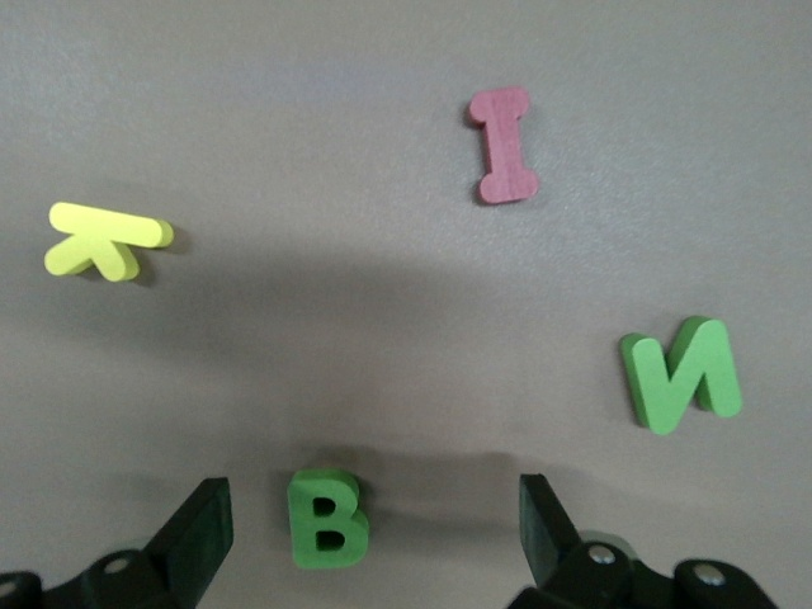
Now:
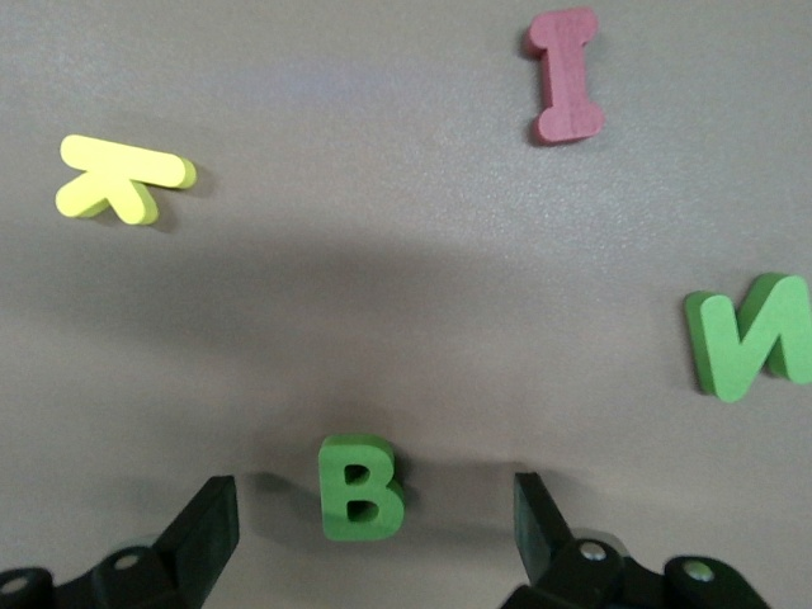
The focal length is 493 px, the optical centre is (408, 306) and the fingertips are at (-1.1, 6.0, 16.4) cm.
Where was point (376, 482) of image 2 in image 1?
[341, 514]
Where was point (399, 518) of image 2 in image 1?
[363, 547]
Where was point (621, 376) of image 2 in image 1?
[566, 411]
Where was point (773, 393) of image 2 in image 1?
[701, 426]
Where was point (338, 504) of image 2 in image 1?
[307, 534]
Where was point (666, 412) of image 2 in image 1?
[607, 444]
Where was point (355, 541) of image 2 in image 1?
[324, 568]
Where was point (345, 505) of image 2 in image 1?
[314, 535]
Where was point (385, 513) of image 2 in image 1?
[350, 542]
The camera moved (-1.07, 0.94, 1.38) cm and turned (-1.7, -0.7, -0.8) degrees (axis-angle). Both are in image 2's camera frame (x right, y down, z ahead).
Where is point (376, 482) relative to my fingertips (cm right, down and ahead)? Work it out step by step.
Same point in image 1: (341, 514)
Lens distortion: small
With the camera's turn undone = (341, 514) rotated by (1.7, 0.7, 0.8) degrees = (345, 496)
Parallax in x = 345 - 376 = -31 px
Pixels from centre = 345 - 408 = -63 px
Depth = (focal length · move right - pixels from centre · move ahead) / parallax = (493 · (-1.07) - (-63) · 1.38) / (-31) = (-527.51 - (-86.94)) / (-31) = -440.57 / (-31) = 14.2 cm
Right of the camera = (x - centre x) · depth / focal length = (376 - 408) · 14.2 / 493 = -0.9 cm
Down from the camera = (y - centre y) · depth / focal length = (482 - 306) · 14.2 / 493 = 5.1 cm
Offset = (right, down, depth) - fingertips = (-0.9, 5.1, 14.2) - (-1.1, 6.0, 16.4) = (0.2, -0.9, -2.2) cm
If I closed now, would that point be between the fingertips? maybe
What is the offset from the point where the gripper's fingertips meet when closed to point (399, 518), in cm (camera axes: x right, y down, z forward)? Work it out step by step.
Same point in image 1: (363, 547)
Lens distortion: small
With the camera's turn undone = (363, 547) rotated by (1.7, 0.7, 0.8) degrees = (366, 528)
Parallax in x = 366 - 399 = -33 px
Pixels from centre = 366 - 408 = -42 px
Depth = (focal length · move right - pixels from centre · move ahead) / parallax = (493 · (-1.07) - (-42) · 1.38) / (-33) = (-527.51 - (-57.96)) / (-33) = -469.55 / (-33) = 14.2 cm
Right of the camera = (x - centre x) · depth / focal length = (399 - 408) · 14.2 / 493 = -0.3 cm
Down from the camera = (y - centre y) · depth / focal length = (518 - 306) · 14.2 / 493 = 6.1 cm
Offset = (right, down, depth) - fingertips = (-0.3, 6.1, 14.2) - (-1.1, 6.0, 16.4) = (0.8, 0.1, -2.2) cm
If I closed now, would that point be between the fingertips? yes
